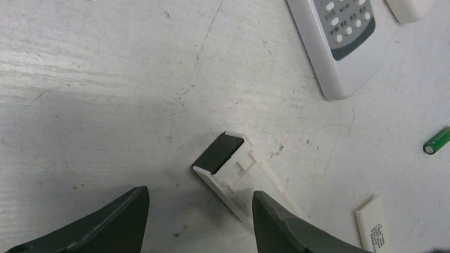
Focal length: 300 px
- From the camera's view, to which side is the gripper displaced from the white remote control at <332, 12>, right or left? Answer in JSON.
- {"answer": "left"}
- Sweeping your gaze from the left side of the picture, which of the white remote control or the green battery at <440, 139> would you notice earlier? Answer in JSON.
- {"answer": "the white remote control"}
- Starting at the camera, which would the arm touch after the longer straight move, the white remote control or the green battery at <440, 139>? Answer in JSON.
- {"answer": "the green battery"}
- If a scanner read this picture from top to bottom, which of the green battery at <440, 139> or the white remote control would get scanned first? Answer in JSON.
- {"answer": "the white remote control"}
- Treated as a south-up map, would the green battery at <440, 139> lie to the south of the white remote control? Answer in JSON.
- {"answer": "no"}
- Leaving out the nearer of the white remote control and the green battery at <440, 139> to the camera, is the white remote control the one left? Answer in JSON.
- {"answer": "no"}
